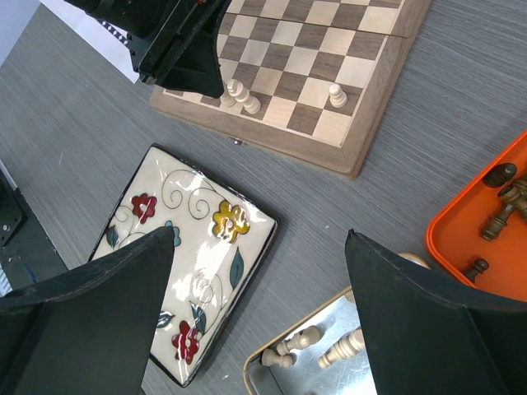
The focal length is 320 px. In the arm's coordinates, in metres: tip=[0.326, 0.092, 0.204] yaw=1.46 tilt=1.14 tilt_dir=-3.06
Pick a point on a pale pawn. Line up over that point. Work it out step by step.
Pale pawn: pixel (302, 339)
Going straight down, the gripper lands at: (333, 255)
Offset right in the image: about -0.026 m
Offset up in the image: about -0.075 m
Image right, in the arm's axes = (cos(yaw), sin(yaw)) = (cos(1.46), sin(1.46)) = (0.111, 0.994)
Image up, in the arm's axes = (-sin(yaw), cos(yaw)) = (-0.994, 0.111)
Move = offset right * image right + offset up * image up = -0.026 * (0.111, 0.994) + (-0.075) * (-0.994, 0.111) = (0.072, -0.034) m
Target = tip + move = (0.326, 0.092) + (0.072, -0.034) = (0.398, 0.058) m
Distance to move = sqrt(0.072^2 + (-0.034)^2) = 0.080 m
Lined up before moving (within 0.02 m)? 0.080 >= 0.02, so no
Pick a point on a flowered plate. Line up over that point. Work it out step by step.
Flowered plate: pixel (224, 234)
Going straight down, the gripper lands at: (333, 255)
Offset right in the image: about -0.119 m
Offset up in the image: about 0.024 m
Image right, in the arm's axes = (cos(yaw), sin(yaw)) = (cos(1.46), sin(1.46)) = (0.111, 0.994)
Image up, in the arm's axes = (-sin(yaw), cos(yaw)) = (-0.994, 0.111)
Move = offset right * image right + offset up * image up = -0.119 * (0.111, 0.994) + 0.024 * (-0.994, 0.111) = (-0.037, -0.116) m
Target = tip + move = (0.326, 0.092) + (-0.037, -0.116) = (0.289, -0.024) m
Distance to move = sqrt((-0.037)^2 + (-0.116)^2) = 0.122 m
Lined up before moving (within 0.02 m)? 0.122 >= 0.02, so no
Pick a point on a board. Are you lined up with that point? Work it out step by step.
Board: pixel (290, 48)
Going straight down, the gripper lands at: (333, 255)
Offset right in the image: about -0.033 m
Offset up in the image: about 0.225 m
Image right, in the arm's axes = (cos(yaw), sin(yaw)) = (cos(1.46), sin(1.46)) = (0.111, 0.994)
Image up, in the arm's axes = (-sin(yaw), cos(yaw)) = (-0.994, 0.111)
Move = offset right * image right + offset up * image up = -0.033 * (0.111, 0.994) + 0.225 * (-0.994, 0.111) = (-0.227, -0.008) m
Target = tip + move = (0.326, 0.092) + (-0.227, -0.008) = (0.099, 0.084) m
Distance to move = sqrt((-0.227)^2 + (-0.008)^2) = 0.227 m
Lined up (within 0.02 m)? 0.227 >= 0.02, so no
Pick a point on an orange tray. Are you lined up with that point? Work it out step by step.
Orange tray: pixel (454, 242)
Going straight down, the gripper lands at: (333, 255)
Offset right in the image: about 0.106 m
Offset up in the image: about 0.011 m
Image right, in the arm's axes = (cos(yaw), sin(yaw)) = (cos(1.46), sin(1.46)) = (0.111, 0.994)
Image up, in the arm's axes = (-sin(yaw), cos(yaw)) = (-0.994, 0.111)
Move = offset right * image right + offset up * image up = 0.106 * (0.111, 0.994) + 0.011 * (-0.994, 0.111) = (0.001, 0.107) m
Target = tip + move = (0.326, 0.092) + (0.001, 0.107) = (0.327, 0.199) m
Distance to move = sqrt(0.001^2 + 0.107^2) = 0.107 m
Lined up (within 0.02 m)? 0.107 >= 0.02, so no
